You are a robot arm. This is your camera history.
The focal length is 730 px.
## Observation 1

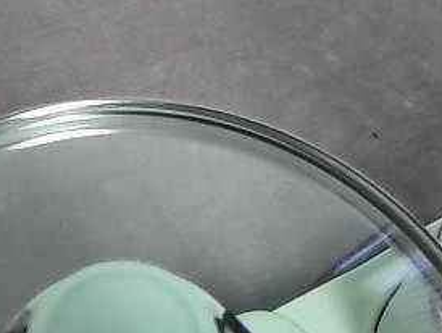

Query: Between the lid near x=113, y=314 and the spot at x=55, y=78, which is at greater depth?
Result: the spot at x=55, y=78
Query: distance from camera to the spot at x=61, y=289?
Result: 10.9 cm
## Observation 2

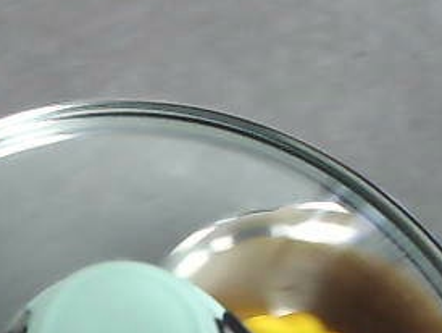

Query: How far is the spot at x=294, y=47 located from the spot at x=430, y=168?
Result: 14.7 cm
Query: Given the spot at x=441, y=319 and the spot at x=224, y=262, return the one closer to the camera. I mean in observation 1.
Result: the spot at x=441, y=319
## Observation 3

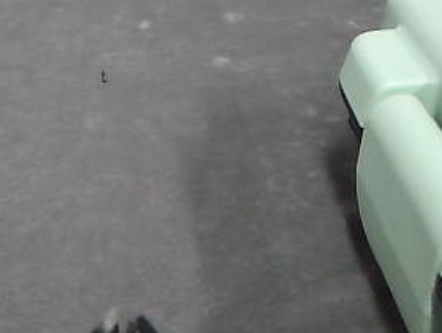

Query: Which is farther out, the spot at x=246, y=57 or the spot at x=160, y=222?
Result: the spot at x=246, y=57
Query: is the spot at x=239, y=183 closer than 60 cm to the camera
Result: yep
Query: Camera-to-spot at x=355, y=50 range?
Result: 30.7 cm
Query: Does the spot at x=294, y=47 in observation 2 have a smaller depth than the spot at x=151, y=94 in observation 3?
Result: nope
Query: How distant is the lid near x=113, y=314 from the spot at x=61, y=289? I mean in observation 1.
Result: 0.9 cm
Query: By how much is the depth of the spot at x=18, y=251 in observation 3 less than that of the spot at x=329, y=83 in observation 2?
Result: 28.1 cm
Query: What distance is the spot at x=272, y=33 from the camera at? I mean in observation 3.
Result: 50.9 cm
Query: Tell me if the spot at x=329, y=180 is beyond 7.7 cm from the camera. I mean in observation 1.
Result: yep
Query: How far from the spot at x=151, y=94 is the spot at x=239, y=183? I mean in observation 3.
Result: 10.6 cm
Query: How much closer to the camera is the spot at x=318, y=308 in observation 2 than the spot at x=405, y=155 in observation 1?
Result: 33.9 cm
